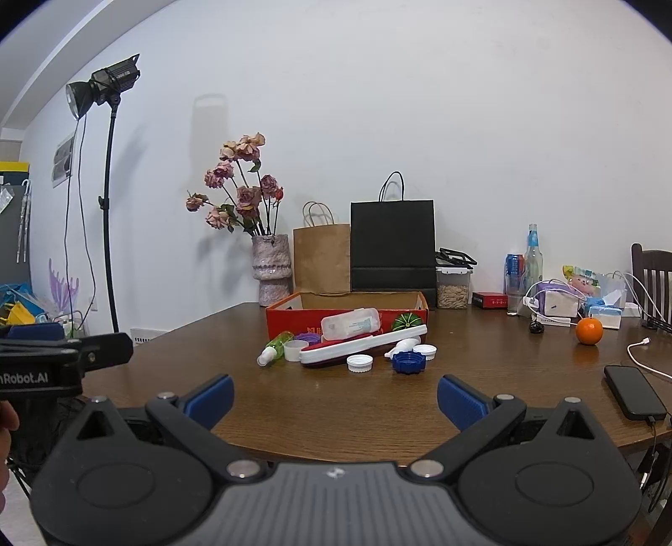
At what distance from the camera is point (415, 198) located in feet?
3.12

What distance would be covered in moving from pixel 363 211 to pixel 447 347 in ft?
1.67

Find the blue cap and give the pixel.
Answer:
(408, 362)

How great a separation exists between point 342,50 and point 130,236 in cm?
127.7

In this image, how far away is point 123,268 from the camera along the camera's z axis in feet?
4.37

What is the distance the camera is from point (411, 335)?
54.7 cm

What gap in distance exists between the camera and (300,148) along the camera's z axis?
3.311 ft

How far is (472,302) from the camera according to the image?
3.054 feet

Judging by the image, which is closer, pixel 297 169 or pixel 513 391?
pixel 513 391

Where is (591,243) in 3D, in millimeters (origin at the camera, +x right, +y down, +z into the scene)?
(886, -210, 810)

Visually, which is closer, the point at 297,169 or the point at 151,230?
the point at 297,169

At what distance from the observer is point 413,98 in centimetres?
87.7

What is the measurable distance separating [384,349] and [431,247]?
42.8 cm

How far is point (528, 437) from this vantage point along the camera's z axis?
7.5 cm

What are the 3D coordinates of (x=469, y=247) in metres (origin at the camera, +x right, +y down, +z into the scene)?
(0.427, -0.182, 0.938)

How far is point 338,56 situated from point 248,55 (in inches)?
15.97

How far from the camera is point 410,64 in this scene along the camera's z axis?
2.780 ft

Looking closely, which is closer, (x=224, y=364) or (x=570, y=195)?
(x=224, y=364)
